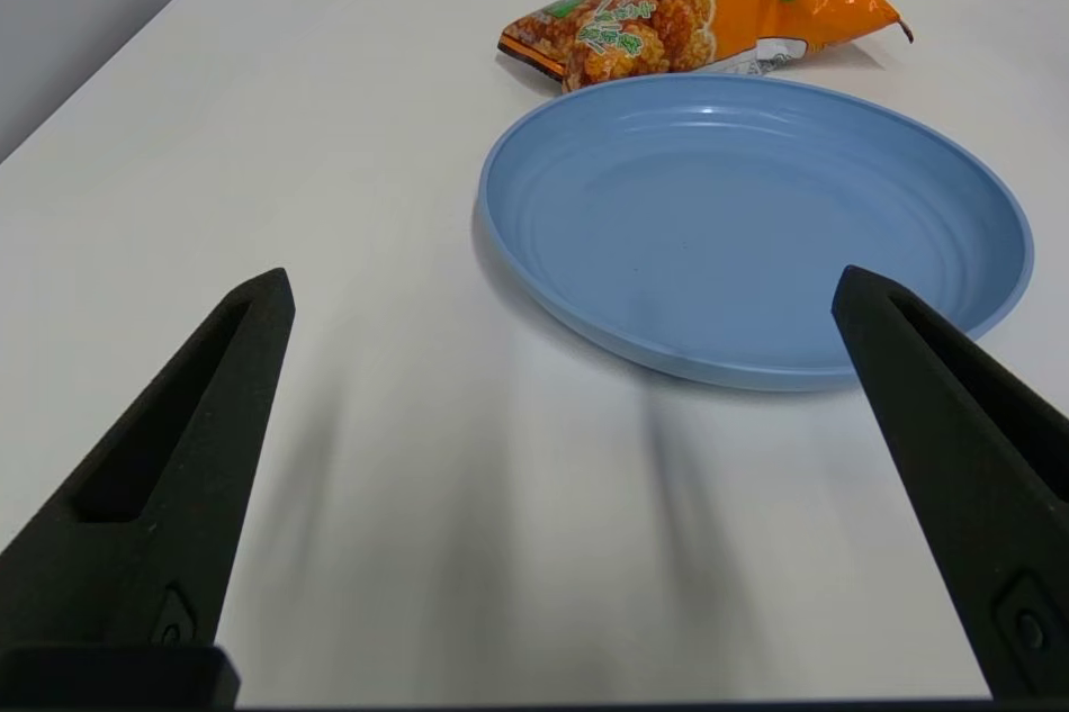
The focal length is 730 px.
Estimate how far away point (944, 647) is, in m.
0.17
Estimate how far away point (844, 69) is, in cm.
40.7
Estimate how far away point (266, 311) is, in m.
0.11
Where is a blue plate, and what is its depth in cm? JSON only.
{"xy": [754, 214], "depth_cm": 29.4}
